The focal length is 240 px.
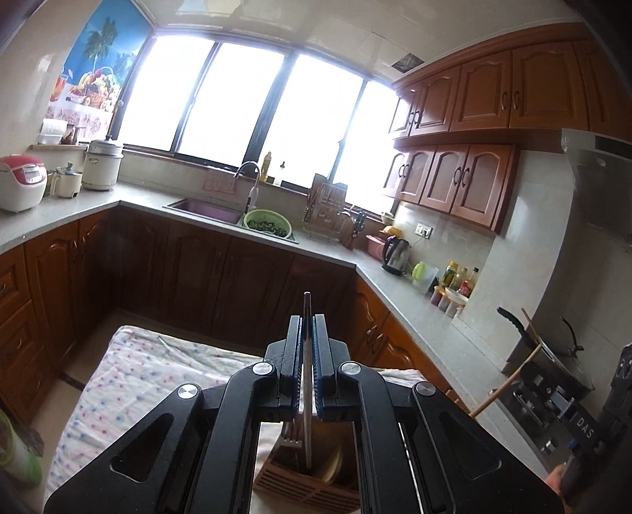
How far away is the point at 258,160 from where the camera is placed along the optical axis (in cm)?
177.6

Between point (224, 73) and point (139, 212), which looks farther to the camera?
point (224, 73)

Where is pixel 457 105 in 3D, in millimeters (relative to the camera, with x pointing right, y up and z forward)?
(821, 824, 921)

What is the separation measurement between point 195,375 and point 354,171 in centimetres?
193.6

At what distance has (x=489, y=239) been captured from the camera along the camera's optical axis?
3.436 ft

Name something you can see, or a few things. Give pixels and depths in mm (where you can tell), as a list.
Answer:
- dotted white cloth (130,380): 306 mm
- rice cooker (20,182)
- thin metal utensil (306,380)
- kettle (396,255): 1463 mm
- sink (205,210)
- wooden utensil holder (300,480)

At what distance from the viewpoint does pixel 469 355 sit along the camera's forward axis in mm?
691

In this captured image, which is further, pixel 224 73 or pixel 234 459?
pixel 224 73

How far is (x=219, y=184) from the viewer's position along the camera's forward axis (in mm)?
1620

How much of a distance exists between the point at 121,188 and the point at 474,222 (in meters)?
2.059

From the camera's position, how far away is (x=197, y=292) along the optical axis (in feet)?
4.288

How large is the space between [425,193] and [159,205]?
1558 mm

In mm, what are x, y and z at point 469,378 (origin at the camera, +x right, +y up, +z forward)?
(503, -361, 548)

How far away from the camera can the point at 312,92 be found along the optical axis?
5.505ft

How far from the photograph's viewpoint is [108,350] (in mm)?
334

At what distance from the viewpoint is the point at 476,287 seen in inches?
34.39

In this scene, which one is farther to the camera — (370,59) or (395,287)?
(370,59)

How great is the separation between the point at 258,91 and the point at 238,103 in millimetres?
194
